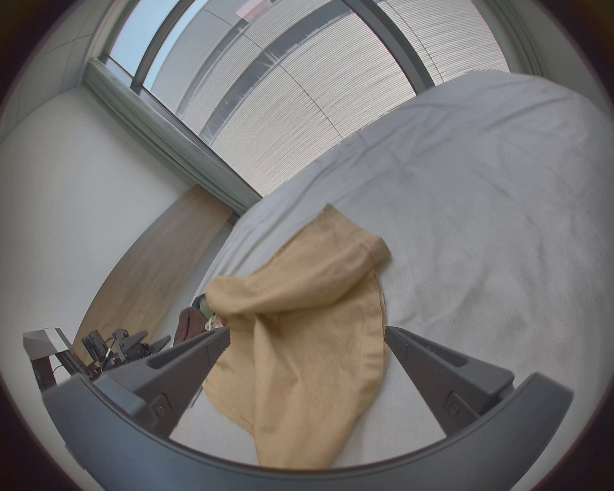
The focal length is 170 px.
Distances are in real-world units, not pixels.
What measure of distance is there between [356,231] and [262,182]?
1157mm

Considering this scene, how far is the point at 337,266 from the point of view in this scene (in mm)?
208

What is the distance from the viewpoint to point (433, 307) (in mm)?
128

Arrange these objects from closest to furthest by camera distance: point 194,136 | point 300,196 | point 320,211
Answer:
1. point 320,211
2. point 300,196
3. point 194,136

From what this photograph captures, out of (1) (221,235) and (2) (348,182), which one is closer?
(2) (348,182)

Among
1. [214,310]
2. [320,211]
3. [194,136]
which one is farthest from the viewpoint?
[194,136]

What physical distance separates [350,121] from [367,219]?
3.094 feet

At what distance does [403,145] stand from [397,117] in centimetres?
32.7

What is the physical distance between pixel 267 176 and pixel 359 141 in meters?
0.798

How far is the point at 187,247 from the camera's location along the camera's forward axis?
0.936 meters

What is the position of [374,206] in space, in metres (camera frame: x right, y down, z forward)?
(0.123, -0.071, 0.284)

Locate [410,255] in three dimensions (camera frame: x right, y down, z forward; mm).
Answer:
(126, 12, 180)

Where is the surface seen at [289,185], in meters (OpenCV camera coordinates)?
(-0.090, -0.319, 0.854)

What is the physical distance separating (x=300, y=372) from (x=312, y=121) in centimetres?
118.2

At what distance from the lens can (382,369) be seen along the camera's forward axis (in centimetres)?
12.3

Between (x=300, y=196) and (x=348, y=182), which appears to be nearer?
(x=348, y=182)

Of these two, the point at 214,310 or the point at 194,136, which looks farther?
the point at 194,136

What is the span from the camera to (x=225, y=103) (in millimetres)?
844

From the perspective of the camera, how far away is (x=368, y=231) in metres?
0.257

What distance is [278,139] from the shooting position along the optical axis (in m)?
0.994

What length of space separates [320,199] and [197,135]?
1.302 meters

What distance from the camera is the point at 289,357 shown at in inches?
8.11

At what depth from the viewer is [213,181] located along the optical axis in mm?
1102
